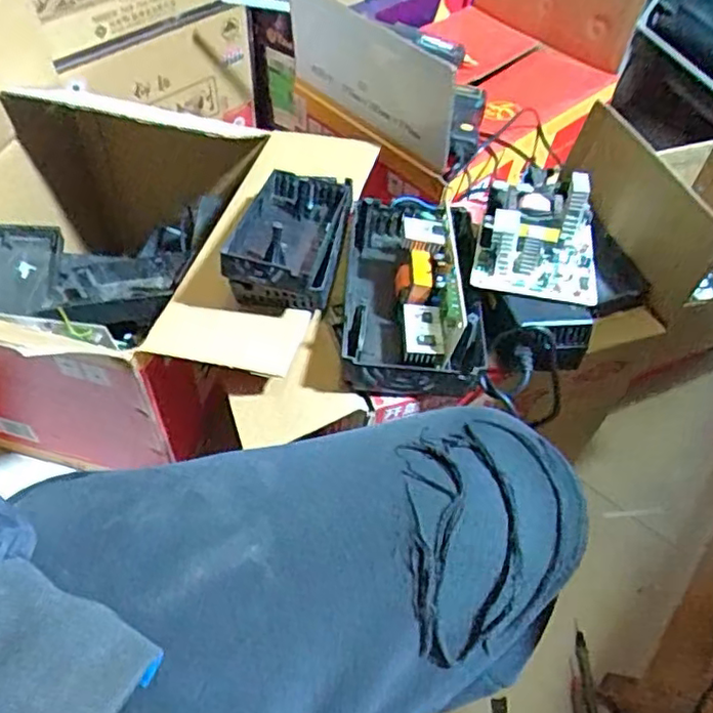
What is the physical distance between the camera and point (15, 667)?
0.758 feet

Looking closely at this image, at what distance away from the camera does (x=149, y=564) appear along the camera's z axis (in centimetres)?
29.3

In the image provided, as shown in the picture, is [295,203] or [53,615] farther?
[295,203]

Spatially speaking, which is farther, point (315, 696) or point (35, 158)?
point (35, 158)

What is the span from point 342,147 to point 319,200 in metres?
0.147

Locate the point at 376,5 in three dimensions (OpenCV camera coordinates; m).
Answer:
(0.029, -0.504, 0.946)

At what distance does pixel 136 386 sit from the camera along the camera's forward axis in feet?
2.106

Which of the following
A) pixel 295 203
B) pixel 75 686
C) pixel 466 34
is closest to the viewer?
pixel 75 686

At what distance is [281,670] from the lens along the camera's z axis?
0.284 metres

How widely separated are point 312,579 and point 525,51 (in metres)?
0.881

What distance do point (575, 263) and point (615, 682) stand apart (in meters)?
0.427

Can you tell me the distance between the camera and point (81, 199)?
0.895m

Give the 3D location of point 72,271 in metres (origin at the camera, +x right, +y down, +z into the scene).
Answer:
(-0.331, -0.098, 0.766)

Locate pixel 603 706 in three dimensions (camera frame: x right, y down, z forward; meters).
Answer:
(0.252, 0.357, 0.666)

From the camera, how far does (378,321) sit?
61.5cm

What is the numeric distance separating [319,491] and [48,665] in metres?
0.130

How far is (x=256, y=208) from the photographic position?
669 millimetres

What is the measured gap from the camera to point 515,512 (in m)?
0.308

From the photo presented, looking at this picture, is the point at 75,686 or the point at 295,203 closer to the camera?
the point at 75,686

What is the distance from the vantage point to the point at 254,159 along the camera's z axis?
33.19 inches

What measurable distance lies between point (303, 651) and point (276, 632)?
15 millimetres

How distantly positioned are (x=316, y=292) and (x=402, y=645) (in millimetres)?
364

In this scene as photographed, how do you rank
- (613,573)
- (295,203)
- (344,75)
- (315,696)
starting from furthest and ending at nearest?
(344,75) > (613,573) > (295,203) > (315,696)
